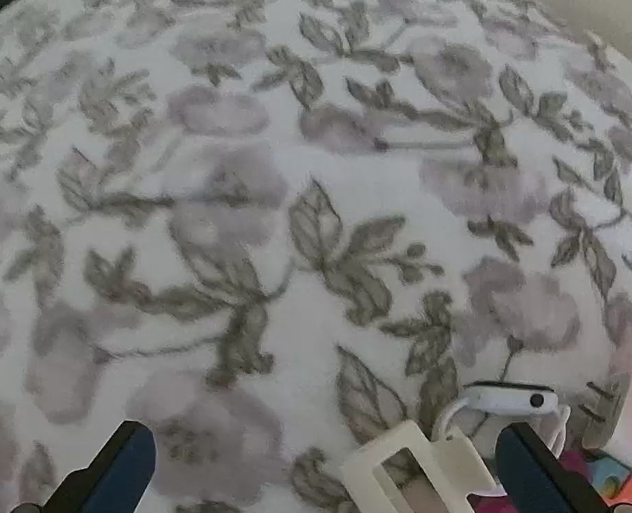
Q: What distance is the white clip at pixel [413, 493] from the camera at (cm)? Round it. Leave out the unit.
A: 15
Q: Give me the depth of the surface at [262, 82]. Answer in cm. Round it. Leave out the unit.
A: 26
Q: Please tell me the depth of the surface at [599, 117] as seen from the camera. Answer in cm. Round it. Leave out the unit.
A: 25
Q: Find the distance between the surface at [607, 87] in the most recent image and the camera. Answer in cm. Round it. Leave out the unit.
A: 27
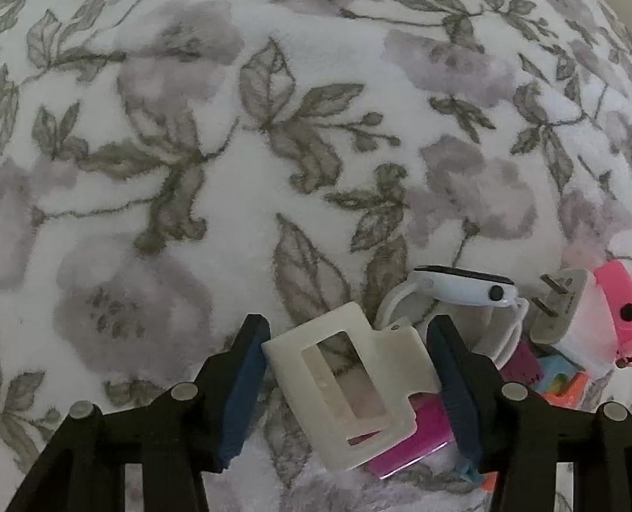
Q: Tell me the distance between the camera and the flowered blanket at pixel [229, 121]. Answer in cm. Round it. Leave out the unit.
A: 14
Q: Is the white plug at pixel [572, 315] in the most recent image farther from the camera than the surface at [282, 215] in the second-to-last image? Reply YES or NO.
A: NO
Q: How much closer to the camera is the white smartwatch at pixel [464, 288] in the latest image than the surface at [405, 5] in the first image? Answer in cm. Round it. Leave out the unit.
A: 19
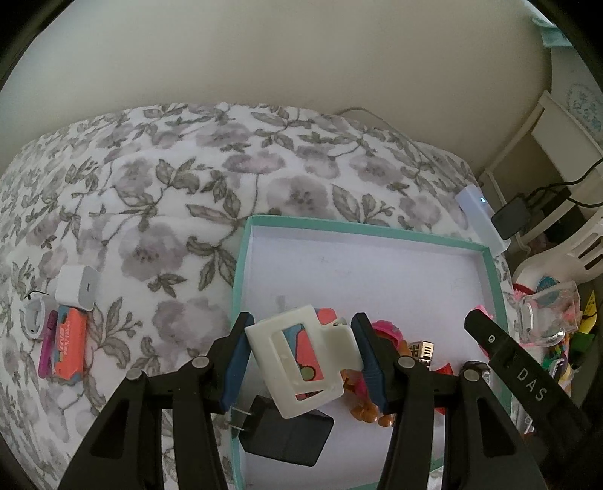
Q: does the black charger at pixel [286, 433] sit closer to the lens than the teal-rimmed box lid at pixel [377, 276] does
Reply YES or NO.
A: YES
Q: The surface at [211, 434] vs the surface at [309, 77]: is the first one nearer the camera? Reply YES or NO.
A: YES
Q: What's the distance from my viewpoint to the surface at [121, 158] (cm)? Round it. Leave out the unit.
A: 22
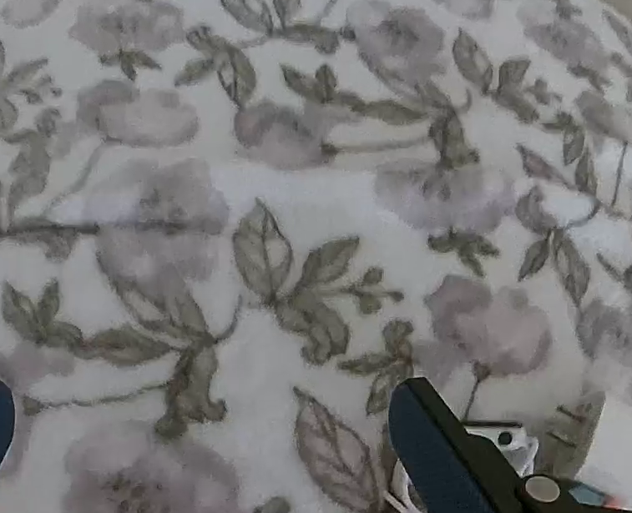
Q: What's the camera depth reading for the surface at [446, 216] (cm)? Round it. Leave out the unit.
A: 24
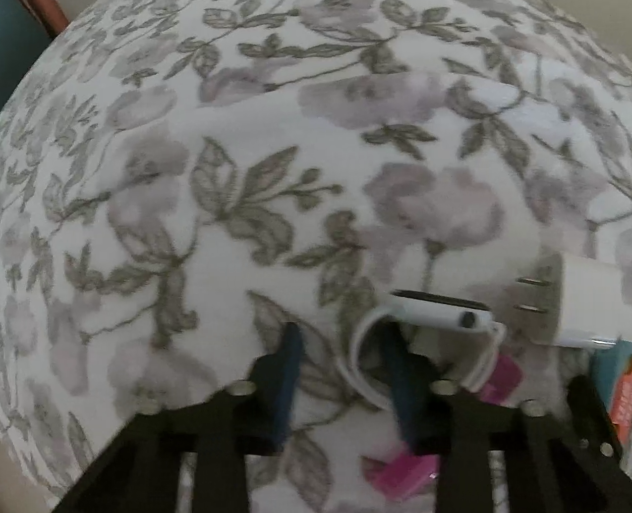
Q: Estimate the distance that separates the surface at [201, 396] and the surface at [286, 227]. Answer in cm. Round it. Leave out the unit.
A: 9
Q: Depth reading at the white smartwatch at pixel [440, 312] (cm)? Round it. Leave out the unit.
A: 9
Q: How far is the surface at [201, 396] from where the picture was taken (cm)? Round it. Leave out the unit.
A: 12
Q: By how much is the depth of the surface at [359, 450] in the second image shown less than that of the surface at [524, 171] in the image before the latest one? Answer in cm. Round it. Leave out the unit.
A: 16
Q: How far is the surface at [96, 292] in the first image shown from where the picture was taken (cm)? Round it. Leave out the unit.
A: 19
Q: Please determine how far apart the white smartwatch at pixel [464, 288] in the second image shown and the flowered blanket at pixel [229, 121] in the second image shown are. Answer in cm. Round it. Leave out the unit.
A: 11
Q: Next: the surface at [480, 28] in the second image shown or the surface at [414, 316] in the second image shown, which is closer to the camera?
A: surface at [414, 316] in the second image shown
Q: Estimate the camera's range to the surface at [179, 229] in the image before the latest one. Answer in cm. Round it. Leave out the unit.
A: 22
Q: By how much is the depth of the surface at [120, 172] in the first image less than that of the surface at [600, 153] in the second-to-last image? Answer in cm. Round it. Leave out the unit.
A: 5
